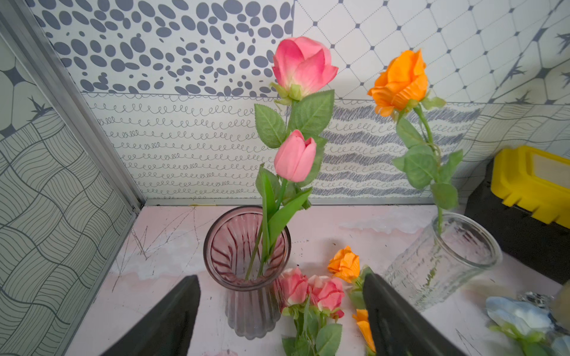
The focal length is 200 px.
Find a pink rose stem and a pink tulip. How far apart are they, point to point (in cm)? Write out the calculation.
Pink rose stem: pixel (258, 238), depth: about 25.4 cm
Pink tulip: pixel (297, 151), depth: about 18.6 cm
Gap across the image: about 10.6 cm
Depth gap = 25.4 - 18.6 = 6.8 cm
Distance = sqrt(gap across the image^2 + depth gap^2) = sqrt(10.6^2 + 6.8^2) = 12.6 cm
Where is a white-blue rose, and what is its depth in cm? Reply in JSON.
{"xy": [507, 310], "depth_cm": 33.5}
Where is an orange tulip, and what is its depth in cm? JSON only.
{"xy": [400, 84], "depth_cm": 22.2}
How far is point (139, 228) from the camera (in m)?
0.47
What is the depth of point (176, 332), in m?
0.08
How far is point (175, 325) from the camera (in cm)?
7.6
